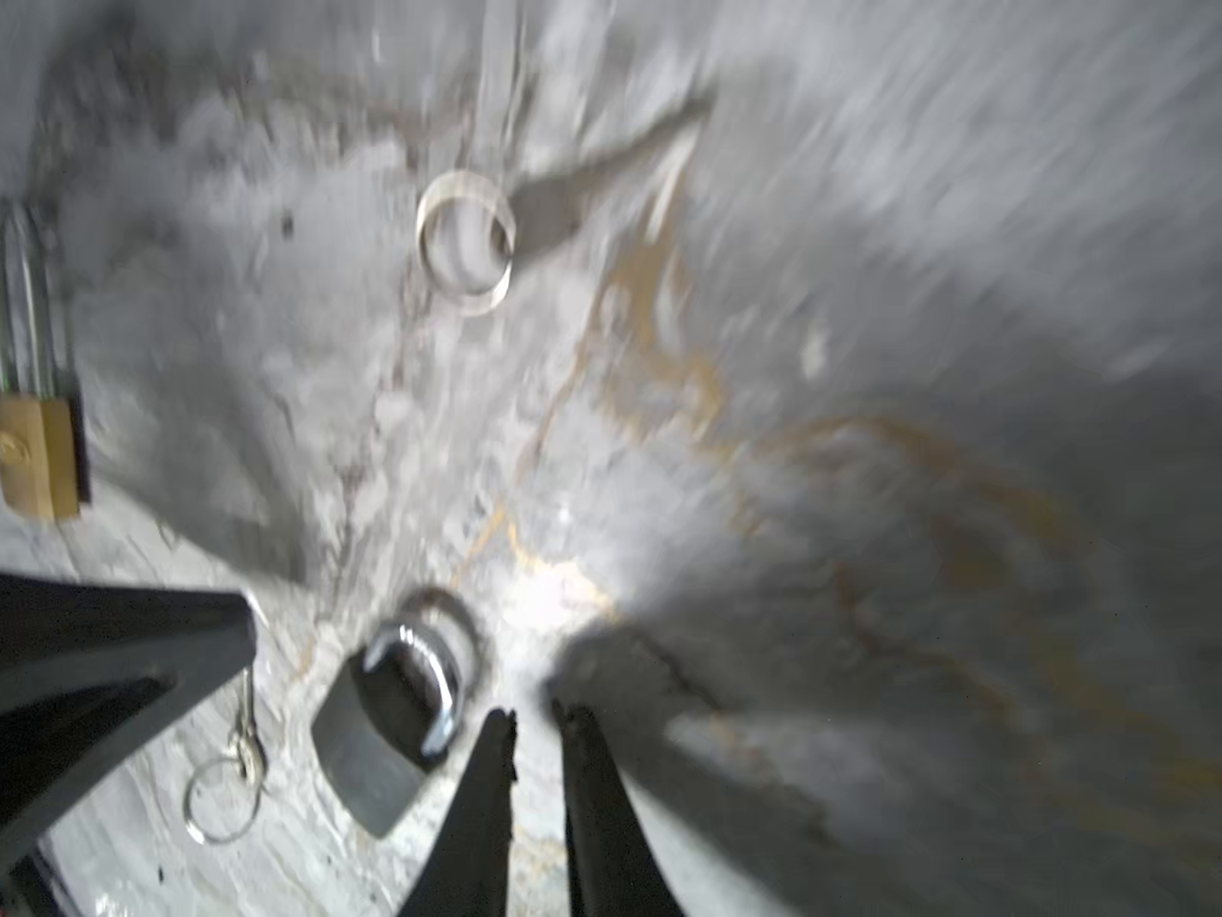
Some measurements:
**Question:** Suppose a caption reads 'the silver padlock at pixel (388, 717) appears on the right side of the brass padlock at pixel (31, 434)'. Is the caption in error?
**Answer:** no

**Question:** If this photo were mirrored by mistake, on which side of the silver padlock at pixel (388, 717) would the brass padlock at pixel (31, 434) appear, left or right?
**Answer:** right

